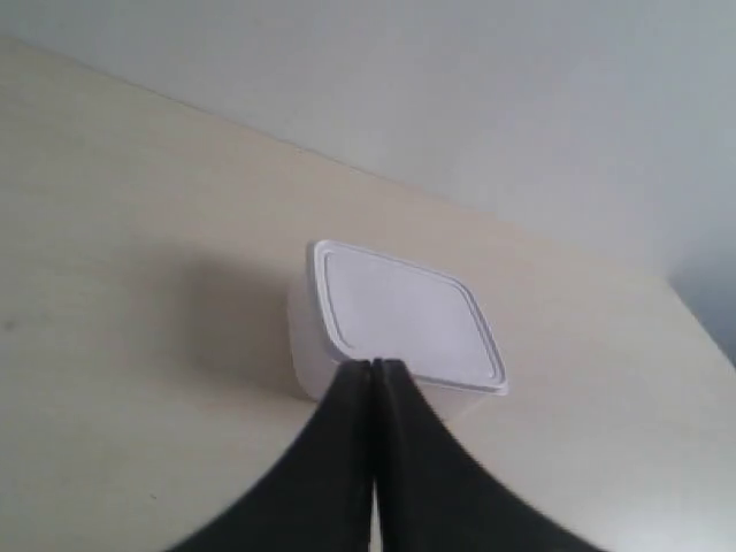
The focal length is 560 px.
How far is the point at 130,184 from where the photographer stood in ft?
1.678

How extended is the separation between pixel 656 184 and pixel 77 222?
2.591ft

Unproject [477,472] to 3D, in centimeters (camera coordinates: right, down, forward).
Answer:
(1.5, 3.0, 7.6)

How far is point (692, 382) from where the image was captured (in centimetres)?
83.9

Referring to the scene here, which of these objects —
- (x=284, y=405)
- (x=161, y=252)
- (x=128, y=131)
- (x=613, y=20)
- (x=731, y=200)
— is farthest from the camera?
(x=731, y=200)

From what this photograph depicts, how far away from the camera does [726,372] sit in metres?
0.936

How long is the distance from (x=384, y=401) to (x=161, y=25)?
23.32 inches

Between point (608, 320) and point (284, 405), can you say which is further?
point (608, 320)

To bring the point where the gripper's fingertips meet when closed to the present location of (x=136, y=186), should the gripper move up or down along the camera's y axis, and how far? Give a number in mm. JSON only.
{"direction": "up", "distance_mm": 89}

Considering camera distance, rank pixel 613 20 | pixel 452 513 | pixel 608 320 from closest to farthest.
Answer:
pixel 452 513, pixel 613 20, pixel 608 320

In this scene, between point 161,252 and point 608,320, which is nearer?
point 161,252

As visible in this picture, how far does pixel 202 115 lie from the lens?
2.148 ft

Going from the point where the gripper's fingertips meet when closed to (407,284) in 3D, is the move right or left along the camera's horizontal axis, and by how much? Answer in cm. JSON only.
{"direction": "right", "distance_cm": 3.6}

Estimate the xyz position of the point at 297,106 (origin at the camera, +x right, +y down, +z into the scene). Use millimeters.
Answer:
(-82, -173, 679)

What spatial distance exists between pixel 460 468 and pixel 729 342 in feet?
4.589

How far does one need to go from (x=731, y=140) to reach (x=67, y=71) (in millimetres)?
863

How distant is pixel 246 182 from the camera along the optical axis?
608 millimetres

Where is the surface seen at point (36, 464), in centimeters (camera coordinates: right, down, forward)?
(-18.3, 11.8, 31.7)

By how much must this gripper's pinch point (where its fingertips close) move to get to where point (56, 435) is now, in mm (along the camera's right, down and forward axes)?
(-181, 76, 213)

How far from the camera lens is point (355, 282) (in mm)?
473

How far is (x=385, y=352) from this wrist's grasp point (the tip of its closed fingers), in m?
0.316

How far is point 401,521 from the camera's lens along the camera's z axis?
0.064 m

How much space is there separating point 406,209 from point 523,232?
0.248 meters

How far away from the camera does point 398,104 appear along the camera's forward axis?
0.698m

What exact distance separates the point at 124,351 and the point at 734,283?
1.129 meters

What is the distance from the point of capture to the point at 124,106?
1.931 ft

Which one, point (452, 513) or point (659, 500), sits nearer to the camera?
point (452, 513)
